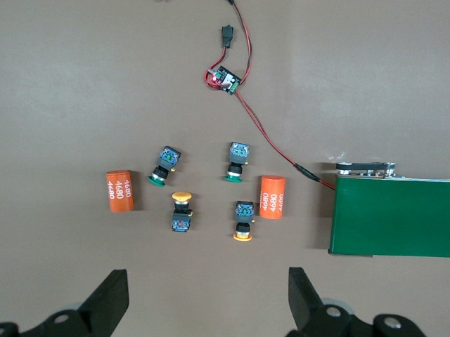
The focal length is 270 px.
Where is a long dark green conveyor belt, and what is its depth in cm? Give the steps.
Pixel: (394, 217)
Opposite edges: (389, 254), (390, 163)
Size in the image = √((390 − 389)² + (254 − 163)²) = 91 px
True size ≈ 17.6 cm
Depth = focal length × true size / size in the image = 270 × 17.6 / 91 = 52.2 cm
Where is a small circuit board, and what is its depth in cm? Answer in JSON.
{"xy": [225, 77], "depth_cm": 52.4}
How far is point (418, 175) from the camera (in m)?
0.561
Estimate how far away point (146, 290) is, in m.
0.615
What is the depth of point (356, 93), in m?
0.536
